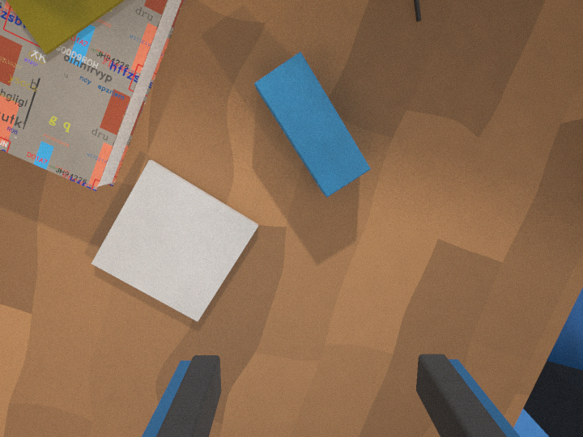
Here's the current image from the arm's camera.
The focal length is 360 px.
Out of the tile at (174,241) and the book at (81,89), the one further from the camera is the tile.
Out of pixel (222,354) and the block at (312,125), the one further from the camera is pixel (222,354).
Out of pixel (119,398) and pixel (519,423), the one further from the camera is pixel (519,423).
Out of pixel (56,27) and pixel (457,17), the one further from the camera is pixel (457,17).
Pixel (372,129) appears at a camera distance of 26 centimeters.
